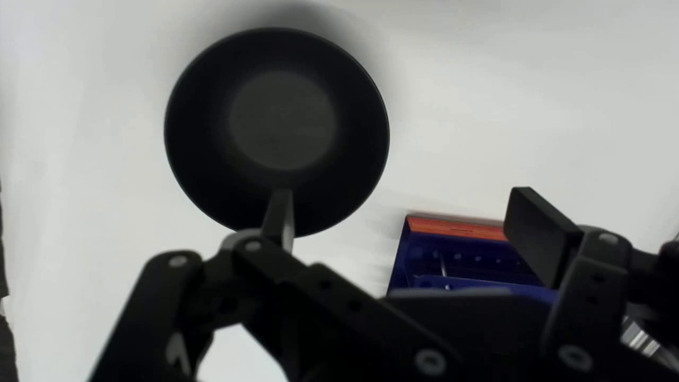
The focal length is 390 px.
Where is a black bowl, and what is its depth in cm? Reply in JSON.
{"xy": [281, 119], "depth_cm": 36.7}
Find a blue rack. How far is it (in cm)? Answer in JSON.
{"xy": [467, 249], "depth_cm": 40.8}
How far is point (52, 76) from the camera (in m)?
0.356
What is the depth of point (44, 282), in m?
0.427
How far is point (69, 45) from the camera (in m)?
0.346
